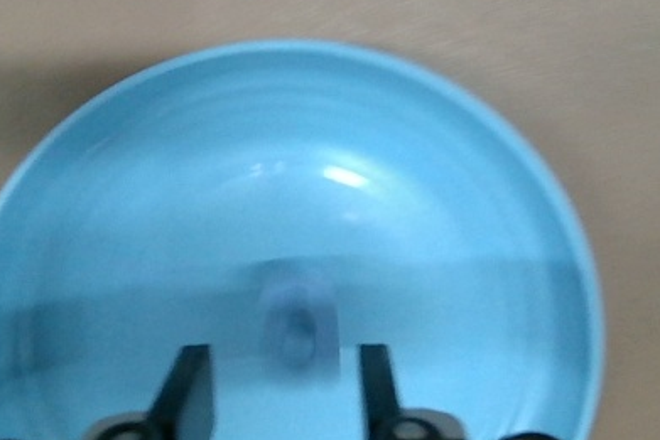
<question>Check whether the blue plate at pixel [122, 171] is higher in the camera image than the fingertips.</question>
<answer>Yes.</answer>
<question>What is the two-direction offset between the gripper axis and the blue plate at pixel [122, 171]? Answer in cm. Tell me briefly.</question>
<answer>Go 5.3 centimetres left and 4.5 centimetres up.</answer>
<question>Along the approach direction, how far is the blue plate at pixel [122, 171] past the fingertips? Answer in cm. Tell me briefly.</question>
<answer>4.6 centimetres forward.</answer>
